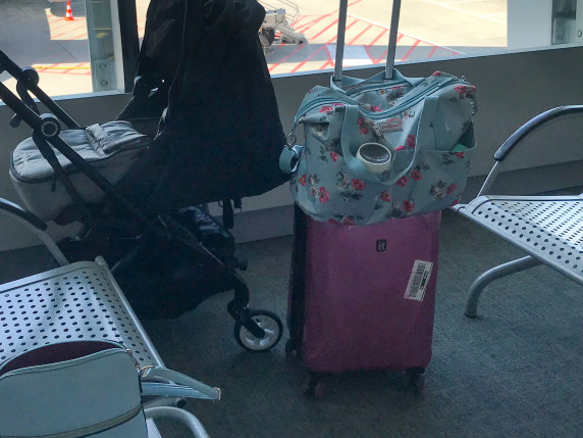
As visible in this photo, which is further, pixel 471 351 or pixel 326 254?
pixel 471 351

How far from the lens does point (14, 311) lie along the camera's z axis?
6.58ft

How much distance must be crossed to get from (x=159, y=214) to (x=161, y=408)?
0.97 metres

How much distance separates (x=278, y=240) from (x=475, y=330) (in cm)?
98

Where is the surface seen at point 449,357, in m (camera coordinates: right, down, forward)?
(0.50, 0.44, 2.81)

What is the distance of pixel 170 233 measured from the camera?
2.58m

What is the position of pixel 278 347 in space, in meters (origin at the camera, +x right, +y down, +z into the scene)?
(-0.04, 0.42, 2.83)

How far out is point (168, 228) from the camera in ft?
8.46

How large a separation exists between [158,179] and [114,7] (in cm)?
103

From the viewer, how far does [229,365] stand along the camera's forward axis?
2.72m

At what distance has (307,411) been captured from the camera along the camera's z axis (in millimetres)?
2499

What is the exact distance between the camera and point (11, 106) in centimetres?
225

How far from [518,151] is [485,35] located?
1.83 feet

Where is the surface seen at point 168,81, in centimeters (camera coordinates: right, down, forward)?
(-41, -46, 281)

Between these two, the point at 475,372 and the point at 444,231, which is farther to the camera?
the point at 444,231

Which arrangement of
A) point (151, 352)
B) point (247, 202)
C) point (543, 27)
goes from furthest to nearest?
1. point (543, 27)
2. point (247, 202)
3. point (151, 352)

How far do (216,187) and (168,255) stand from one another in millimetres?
300

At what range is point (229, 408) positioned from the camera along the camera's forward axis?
2.50 meters

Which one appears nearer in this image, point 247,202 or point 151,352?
point 151,352

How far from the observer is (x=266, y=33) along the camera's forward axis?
363 cm

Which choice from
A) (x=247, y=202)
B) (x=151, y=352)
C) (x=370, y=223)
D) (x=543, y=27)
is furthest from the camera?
(x=543, y=27)

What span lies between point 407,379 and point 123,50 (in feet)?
5.30

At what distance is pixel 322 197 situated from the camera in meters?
2.26
